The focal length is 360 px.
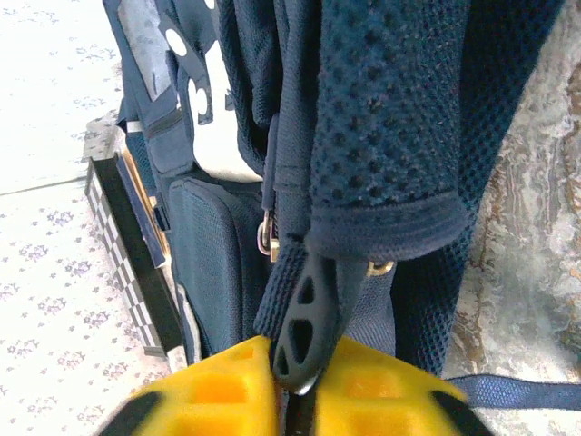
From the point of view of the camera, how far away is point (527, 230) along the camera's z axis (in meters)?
0.149

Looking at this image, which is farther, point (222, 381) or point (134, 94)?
point (134, 94)

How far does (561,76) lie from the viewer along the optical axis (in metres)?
0.127

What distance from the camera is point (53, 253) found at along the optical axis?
2.414ft

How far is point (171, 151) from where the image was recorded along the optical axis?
26.9cm

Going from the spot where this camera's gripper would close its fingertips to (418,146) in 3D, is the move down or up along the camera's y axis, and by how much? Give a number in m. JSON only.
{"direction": "up", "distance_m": 0.049}

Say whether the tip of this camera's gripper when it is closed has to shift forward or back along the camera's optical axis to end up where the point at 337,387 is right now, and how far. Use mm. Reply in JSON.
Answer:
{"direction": "back", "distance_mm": 28}

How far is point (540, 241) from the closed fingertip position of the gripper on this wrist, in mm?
118

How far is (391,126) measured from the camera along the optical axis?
0.207ft

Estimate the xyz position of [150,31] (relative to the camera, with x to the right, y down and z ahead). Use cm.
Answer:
(-10.9, -14.5, 27.2)

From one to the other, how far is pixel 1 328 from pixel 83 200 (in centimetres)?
29.1

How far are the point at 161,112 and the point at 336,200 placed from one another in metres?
0.252

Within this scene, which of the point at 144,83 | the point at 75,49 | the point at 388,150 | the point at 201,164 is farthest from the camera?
the point at 75,49

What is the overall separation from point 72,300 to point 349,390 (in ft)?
2.726

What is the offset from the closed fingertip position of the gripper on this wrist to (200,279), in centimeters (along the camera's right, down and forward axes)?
(-5.7, 0.2, 12.3)

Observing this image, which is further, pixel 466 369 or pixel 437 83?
pixel 466 369

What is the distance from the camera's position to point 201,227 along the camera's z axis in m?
0.202

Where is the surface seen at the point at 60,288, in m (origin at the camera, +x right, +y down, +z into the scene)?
(-0.480, 0.145, 0.729)

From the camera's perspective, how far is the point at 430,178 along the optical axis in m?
0.066

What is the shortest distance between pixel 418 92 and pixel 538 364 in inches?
6.25

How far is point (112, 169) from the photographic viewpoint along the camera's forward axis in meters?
0.605

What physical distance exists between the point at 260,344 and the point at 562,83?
0.138 metres

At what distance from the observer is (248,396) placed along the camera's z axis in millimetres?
63

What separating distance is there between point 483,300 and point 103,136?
2.239 feet

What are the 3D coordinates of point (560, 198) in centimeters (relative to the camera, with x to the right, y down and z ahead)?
(10.5, -0.8, 13.7)

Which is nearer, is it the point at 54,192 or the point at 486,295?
the point at 486,295

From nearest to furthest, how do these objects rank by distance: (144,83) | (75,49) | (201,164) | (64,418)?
1. (201,164)
2. (144,83)
3. (75,49)
4. (64,418)
